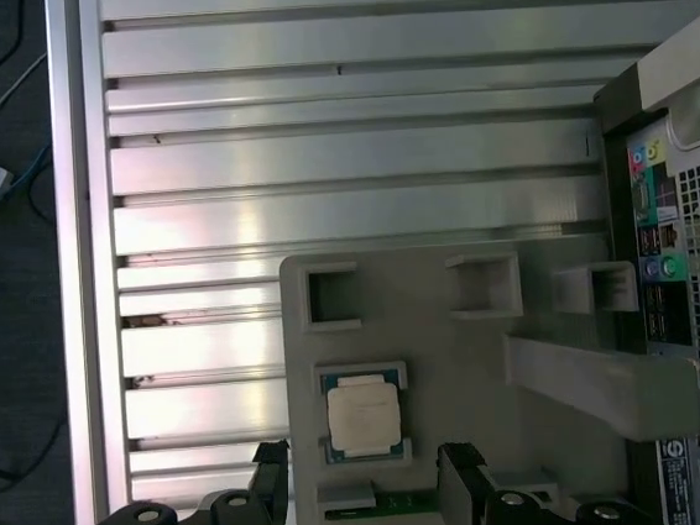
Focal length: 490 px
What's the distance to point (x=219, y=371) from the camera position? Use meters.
~0.314 m
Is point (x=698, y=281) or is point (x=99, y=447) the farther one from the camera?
point (x=99, y=447)
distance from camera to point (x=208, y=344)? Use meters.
~0.315 m
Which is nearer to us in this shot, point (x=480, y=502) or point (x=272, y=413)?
point (x=480, y=502)
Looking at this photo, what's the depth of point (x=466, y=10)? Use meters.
~0.338 m
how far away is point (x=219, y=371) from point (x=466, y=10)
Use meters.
~0.295 m
